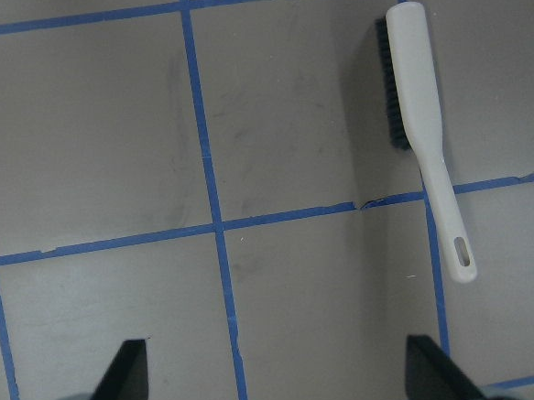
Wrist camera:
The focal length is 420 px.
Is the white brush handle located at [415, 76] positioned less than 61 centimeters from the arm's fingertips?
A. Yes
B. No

A. Yes

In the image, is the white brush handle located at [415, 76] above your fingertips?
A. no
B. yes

B. yes

